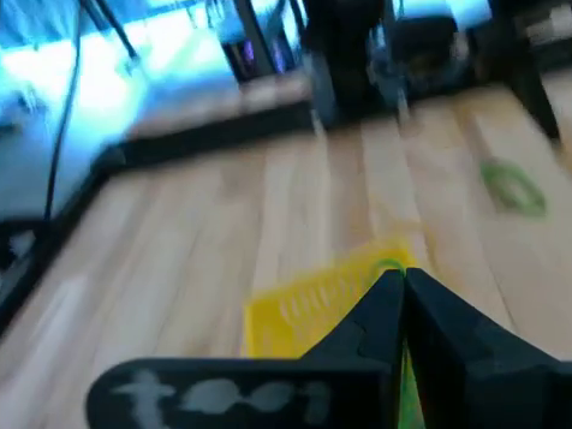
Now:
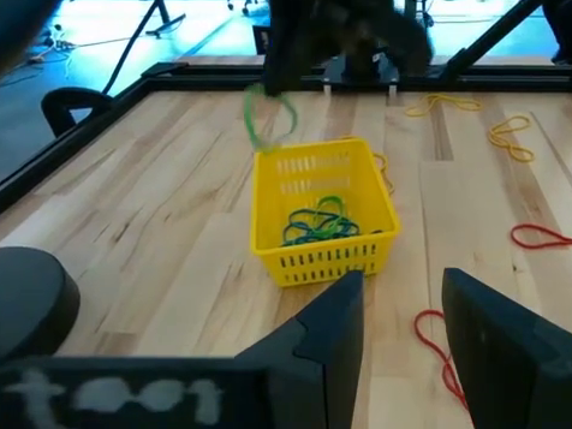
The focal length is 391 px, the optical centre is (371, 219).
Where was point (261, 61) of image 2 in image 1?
[230, 105]
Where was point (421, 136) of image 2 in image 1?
[463, 177]
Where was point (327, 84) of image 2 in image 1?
[318, 123]
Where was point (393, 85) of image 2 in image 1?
[402, 100]
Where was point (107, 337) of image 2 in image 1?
out of view
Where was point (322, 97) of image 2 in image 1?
[317, 145]
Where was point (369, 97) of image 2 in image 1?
[375, 127]
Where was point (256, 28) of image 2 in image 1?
[224, 43]
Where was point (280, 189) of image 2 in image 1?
[294, 338]
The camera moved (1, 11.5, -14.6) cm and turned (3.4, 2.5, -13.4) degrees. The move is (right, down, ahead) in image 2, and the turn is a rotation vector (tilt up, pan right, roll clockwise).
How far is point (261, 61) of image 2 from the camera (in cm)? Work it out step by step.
Match in image 1: (230, 105)
Lens distortion: small
With the camera's turn undone = (230, 105) rotated by (-3.4, -2.5, 13.4) degrees = (241, 97)
Parallax in y = 97 - 61 = 36 px
Pixels from centre = 97 - 219 = -122 px
Depth = (focal length * move down - pixels from centre * move ahead) / parallax = (391 * 11.5 - (-122) * (-14.6)) / 36 = (4496.5 - 1781.2) / 36 = 2715.3 / 36 = 75.4 cm
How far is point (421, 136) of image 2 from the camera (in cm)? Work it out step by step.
Match in image 1: (463, 177)
Lens distortion: small
With the camera's turn undone = (463, 177) rotated by (-3.4, -2.5, 13.4) degrees = (449, 221)
Parallax in y = 221 - 136 = 85 px
Pixels from centre = 221 - 219 = 2 px
Depth = (focal length * move down - pixels from centre * move ahead) / parallax = (391 * 11.5 - 2 * (-14.6)) / 85 = (4496.5 - (-29.2)) / 85 = 4525.7 / 85 = 53.2 cm
